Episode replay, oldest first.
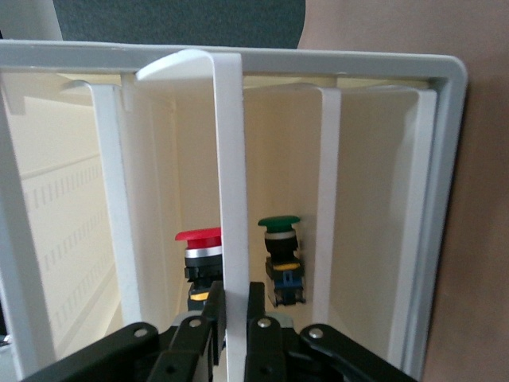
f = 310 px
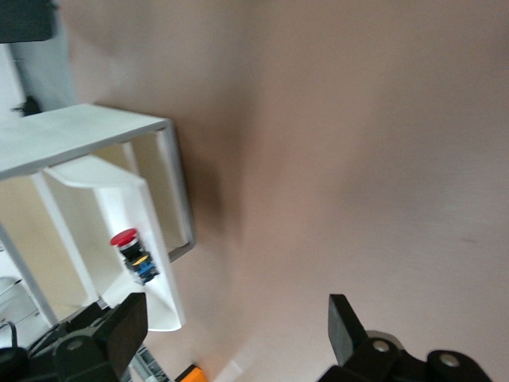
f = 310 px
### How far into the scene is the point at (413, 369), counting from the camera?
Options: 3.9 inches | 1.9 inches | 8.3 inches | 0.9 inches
3.9 inches

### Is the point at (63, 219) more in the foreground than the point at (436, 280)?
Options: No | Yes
No

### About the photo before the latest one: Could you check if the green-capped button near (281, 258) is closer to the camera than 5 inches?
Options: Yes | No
No

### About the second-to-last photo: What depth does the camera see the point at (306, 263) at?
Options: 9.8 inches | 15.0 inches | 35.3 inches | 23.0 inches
9.8 inches

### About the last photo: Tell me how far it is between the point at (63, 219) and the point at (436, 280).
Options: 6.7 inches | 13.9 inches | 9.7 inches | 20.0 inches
20.0 inches

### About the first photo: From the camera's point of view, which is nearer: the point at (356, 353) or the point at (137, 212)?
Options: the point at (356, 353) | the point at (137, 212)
the point at (356, 353)

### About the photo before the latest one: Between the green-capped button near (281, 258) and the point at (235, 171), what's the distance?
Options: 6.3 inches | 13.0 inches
6.3 inches

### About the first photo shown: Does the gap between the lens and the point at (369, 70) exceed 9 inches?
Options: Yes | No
No

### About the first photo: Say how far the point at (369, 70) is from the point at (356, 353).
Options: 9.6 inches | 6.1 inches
6.1 inches

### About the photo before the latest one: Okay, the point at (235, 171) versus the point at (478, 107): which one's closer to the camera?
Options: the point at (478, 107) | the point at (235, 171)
the point at (235, 171)

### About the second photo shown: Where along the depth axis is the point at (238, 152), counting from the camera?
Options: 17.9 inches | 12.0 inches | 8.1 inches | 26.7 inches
17.9 inches

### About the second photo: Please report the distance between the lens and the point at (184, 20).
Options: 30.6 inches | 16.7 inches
16.7 inches

